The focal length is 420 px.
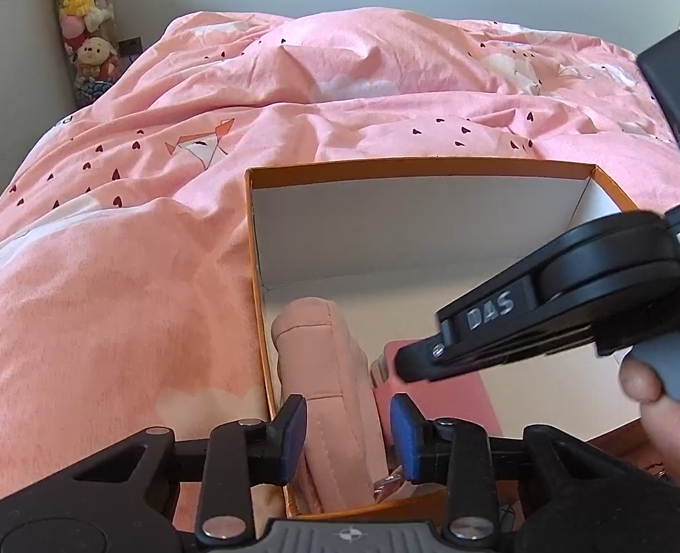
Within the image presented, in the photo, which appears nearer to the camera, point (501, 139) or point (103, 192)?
point (103, 192)

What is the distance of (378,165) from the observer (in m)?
0.260

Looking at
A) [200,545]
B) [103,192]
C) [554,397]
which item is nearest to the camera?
[200,545]

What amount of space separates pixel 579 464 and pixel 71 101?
1988 mm

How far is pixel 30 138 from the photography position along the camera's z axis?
1255mm

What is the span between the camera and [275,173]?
9.73 inches

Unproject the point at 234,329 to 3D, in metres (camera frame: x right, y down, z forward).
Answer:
(-0.069, 0.033, 0.271)

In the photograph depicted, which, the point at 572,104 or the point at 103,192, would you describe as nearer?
the point at 103,192

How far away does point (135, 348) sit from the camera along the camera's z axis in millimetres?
197

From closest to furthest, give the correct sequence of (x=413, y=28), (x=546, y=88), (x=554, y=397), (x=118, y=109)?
1. (x=554, y=397)
2. (x=118, y=109)
3. (x=413, y=28)
4. (x=546, y=88)

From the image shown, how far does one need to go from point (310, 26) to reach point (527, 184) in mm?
474

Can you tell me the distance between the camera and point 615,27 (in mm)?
1474

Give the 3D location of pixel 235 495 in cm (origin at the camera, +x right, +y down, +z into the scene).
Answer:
(-1.9, 3.9, 6.9)

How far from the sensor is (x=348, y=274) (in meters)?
0.327

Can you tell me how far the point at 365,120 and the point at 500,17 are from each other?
1.516 metres

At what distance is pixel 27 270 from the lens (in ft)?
0.624

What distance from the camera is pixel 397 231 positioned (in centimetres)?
30.4

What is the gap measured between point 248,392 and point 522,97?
510 mm

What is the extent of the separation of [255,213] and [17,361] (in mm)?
166

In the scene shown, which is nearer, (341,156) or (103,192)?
(103,192)

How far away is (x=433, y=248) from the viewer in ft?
1.065

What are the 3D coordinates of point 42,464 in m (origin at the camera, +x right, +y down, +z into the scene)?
(-0.114, 0.067, 0.122)
